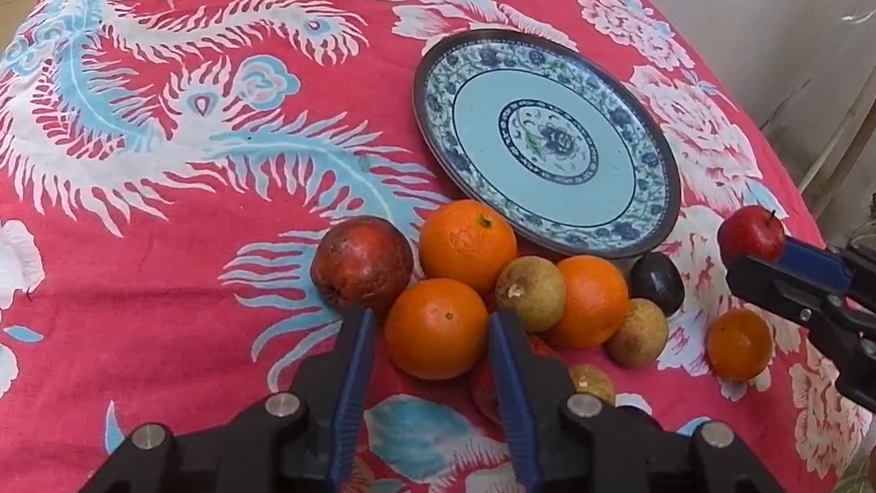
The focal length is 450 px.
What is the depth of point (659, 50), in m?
0.351
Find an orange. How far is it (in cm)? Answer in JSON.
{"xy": [436, 327], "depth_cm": 12.1}
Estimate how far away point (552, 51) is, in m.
0.255
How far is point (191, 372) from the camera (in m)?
0.120
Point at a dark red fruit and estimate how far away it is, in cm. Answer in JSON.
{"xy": [361, 260], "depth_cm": 12.9}
